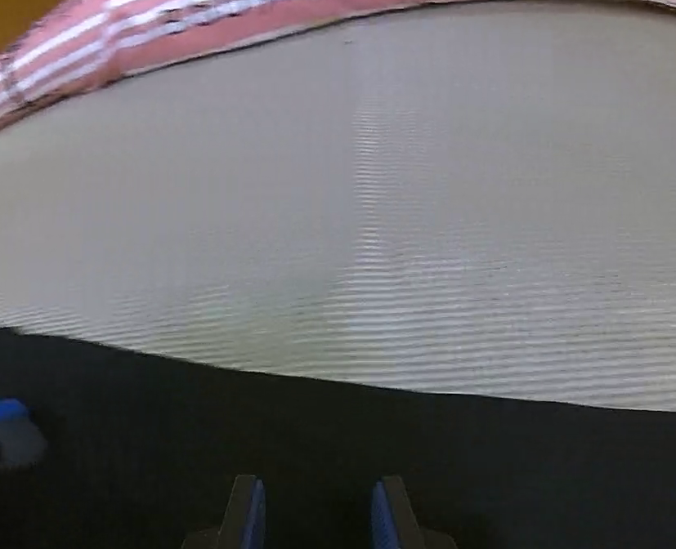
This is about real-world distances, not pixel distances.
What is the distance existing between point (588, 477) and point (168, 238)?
0.691 ft

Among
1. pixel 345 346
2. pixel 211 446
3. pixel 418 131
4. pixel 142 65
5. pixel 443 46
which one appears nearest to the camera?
pixel 211 446

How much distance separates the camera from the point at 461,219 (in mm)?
205

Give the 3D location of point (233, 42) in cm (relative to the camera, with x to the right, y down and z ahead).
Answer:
(-7.6, -18.2, 35.6)

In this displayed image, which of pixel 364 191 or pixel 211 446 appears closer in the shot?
pixel 211 446

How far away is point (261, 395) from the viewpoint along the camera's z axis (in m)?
0.168

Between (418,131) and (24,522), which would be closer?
(24,522)

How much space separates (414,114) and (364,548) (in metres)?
0.209

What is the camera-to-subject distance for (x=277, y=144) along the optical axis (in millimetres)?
269

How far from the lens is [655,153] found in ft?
0.669

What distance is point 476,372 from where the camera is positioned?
0.163 metres

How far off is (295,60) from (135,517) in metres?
0.296

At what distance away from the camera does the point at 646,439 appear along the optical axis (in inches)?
4.98

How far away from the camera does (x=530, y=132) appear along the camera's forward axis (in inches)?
9.01

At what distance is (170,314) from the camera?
212 mm

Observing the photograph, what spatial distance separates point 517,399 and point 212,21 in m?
0.336

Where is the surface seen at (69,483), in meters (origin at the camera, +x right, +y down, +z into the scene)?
(-0.101, 0.075, 0.159)

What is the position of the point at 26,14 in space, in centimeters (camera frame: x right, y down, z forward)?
(-39.7, -36.9, 51.5)

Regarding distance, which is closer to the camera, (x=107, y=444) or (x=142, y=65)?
(x=107, y=444)

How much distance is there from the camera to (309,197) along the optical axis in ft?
0.771

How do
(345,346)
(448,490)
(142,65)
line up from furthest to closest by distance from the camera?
(142,65), (345,346), (448,490)

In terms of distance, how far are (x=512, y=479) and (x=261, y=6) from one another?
340 mm

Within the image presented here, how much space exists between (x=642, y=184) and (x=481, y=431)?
0.459 feet
